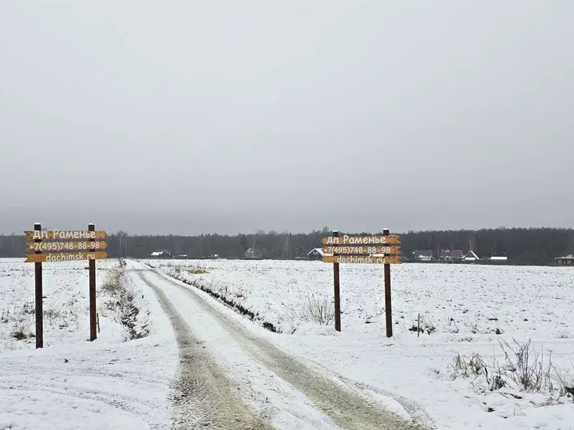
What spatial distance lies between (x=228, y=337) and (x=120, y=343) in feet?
10.4

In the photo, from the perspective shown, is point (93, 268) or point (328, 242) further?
point (328, 242)

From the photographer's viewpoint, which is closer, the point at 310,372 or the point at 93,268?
the point at 310,372

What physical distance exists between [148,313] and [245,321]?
15.0ft

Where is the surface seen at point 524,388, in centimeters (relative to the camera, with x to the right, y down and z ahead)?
(407, 303, 713)

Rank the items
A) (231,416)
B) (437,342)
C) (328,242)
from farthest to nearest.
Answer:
1. (328,242)
2. (437,342)
3. (231,416)

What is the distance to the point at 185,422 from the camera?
17.7 feet

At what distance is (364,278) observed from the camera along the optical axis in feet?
121

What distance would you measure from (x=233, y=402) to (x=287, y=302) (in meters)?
12.7

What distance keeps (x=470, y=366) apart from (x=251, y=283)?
835 inches

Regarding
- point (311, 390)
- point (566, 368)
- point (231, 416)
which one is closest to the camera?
point (231, 416)

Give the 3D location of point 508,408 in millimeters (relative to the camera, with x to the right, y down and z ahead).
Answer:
(3327, 2960, 6197)

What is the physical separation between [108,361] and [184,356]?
176cm

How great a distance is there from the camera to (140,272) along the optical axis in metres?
43.1

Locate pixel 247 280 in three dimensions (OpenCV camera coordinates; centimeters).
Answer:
(-328, 539, 3144)

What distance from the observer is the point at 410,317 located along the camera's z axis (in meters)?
15.4

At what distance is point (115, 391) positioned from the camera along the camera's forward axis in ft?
21.7

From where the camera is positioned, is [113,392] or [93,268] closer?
[113,392]

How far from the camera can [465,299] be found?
22460 millimetres

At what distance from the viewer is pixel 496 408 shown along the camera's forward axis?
6.20 meters

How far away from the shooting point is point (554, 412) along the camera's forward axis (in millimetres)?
5766

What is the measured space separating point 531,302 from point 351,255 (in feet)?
45.9

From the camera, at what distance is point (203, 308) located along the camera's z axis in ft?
56.9
